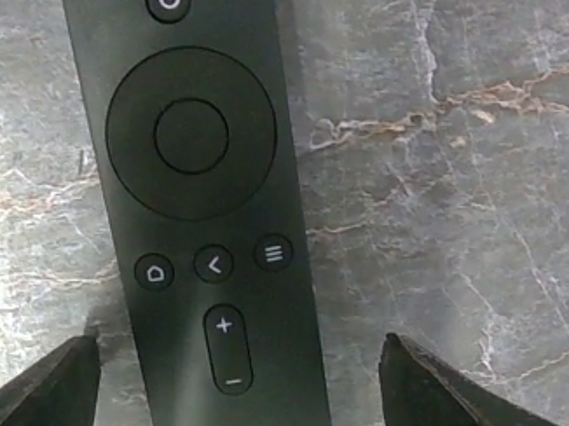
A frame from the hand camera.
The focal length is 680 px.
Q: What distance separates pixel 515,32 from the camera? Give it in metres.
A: Roughly 0.145 metres.
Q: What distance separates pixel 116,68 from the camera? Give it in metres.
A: Roughly 0.127 metres.
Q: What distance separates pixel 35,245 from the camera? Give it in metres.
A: Roughly 0.143 metres.
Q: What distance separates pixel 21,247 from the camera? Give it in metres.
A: Roughly 0.143 metres.
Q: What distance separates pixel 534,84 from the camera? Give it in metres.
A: Roughly 0.147 metres.
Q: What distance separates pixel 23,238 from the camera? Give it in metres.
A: Roughly 0.143 metres.
